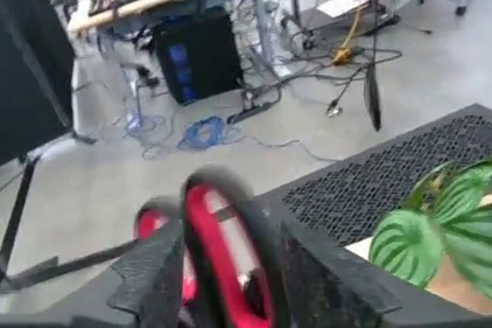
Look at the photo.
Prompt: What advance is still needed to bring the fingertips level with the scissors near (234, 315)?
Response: 0.018 meters.

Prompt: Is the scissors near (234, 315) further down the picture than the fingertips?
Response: Yes.

